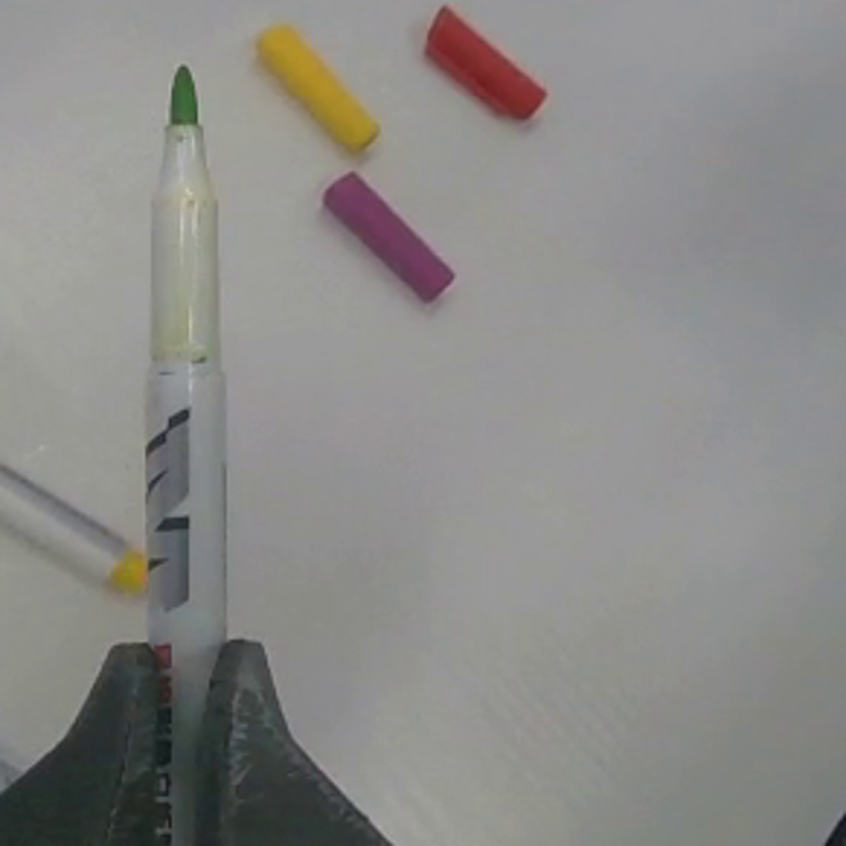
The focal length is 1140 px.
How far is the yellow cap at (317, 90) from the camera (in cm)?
31.8
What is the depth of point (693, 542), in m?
0.32
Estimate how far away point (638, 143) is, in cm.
36.4
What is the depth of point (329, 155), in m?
0.32
